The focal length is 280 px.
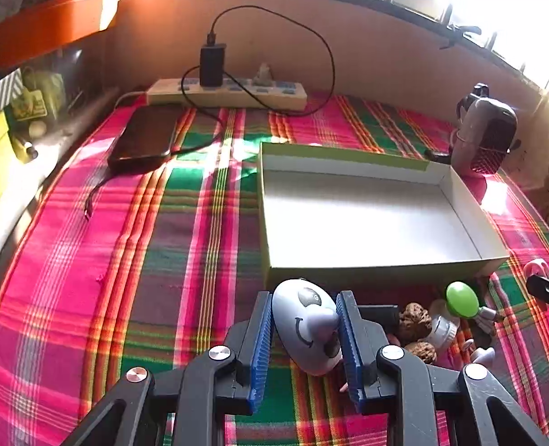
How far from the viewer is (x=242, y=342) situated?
0.084m

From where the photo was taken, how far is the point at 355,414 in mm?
140

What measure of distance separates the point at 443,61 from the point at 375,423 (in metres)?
0.634

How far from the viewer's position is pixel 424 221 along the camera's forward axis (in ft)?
0.888

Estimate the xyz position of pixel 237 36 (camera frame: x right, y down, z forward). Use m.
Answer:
(-0.077, -0.342, 0.428)

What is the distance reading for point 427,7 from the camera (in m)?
0.380

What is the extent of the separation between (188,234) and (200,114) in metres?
0.230

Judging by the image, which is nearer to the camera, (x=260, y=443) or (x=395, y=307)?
(x=260, y=443)

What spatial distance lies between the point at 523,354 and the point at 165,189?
392mm

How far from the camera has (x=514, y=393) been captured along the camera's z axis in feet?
0.450

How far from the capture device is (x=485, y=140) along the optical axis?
303 mm

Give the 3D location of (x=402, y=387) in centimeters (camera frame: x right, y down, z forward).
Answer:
(3.2, 4.3, 5.7)

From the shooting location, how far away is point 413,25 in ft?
1.288

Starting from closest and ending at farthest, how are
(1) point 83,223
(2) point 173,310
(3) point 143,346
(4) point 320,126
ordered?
(3) point 143,346, (2) point 173,310, (1) point 83,223, (4) point 320,126

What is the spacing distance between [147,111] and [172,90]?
5.5 cm

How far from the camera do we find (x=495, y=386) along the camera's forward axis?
46 millimetres

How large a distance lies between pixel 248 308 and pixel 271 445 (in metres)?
0.095

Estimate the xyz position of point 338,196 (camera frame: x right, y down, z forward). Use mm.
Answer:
(65, -28, 277)

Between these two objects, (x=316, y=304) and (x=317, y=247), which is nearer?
(x=316, y=304)

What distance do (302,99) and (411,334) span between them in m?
0.368

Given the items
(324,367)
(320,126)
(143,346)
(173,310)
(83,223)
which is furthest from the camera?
(320,126)

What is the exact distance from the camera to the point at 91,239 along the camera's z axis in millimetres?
208
